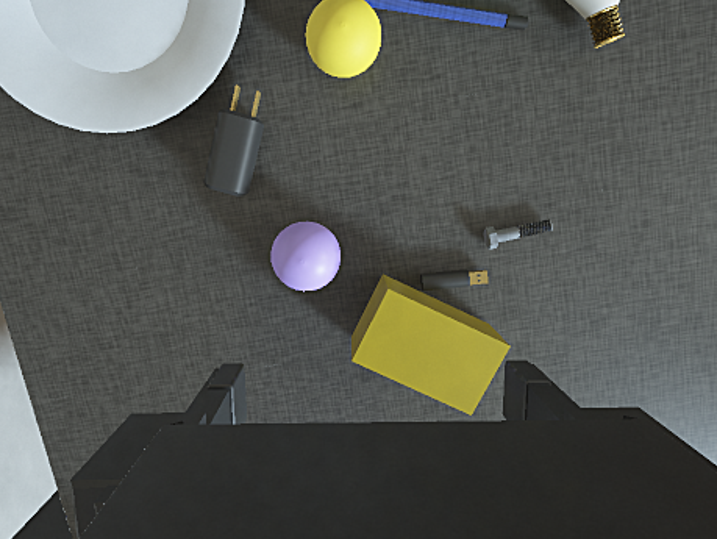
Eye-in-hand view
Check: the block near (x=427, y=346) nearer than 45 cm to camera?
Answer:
Yes.
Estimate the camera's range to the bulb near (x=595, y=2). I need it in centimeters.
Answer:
27.1
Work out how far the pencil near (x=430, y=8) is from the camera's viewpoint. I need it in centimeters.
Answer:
28.7
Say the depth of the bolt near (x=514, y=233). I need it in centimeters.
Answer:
30.9
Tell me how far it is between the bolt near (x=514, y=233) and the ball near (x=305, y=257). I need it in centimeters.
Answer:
13.4
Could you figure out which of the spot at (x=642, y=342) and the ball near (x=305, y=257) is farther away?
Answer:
spot at (x=642, y=342)
